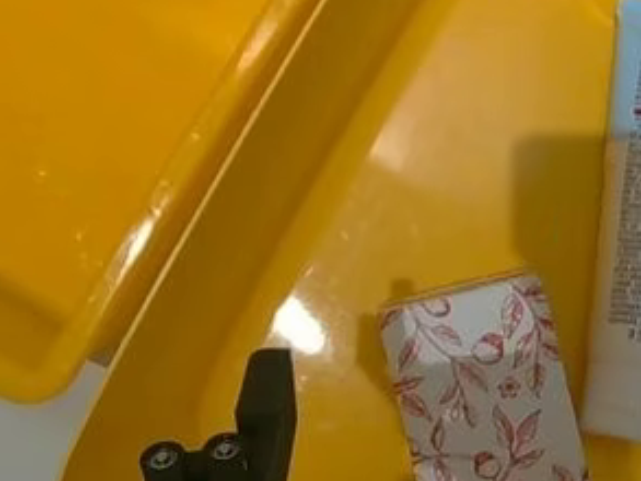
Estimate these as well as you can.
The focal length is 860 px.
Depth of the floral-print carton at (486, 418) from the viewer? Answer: The floral-print carton at (486, 418) is at a depth of 31.7 cm.
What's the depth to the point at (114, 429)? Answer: The distance from the camera to the point at (114, 429) is 26.0 cm.
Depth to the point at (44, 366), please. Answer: In this image, the depth of the point at (44, 366) is roughly 28.4 cm.
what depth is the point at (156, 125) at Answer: From the lens, the point at (156, 125) is about 35.5 cm away.
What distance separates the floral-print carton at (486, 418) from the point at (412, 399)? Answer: The floral-print carton at (486, 418) and the point at (412, 399) sit about 2.8 cm from each other.
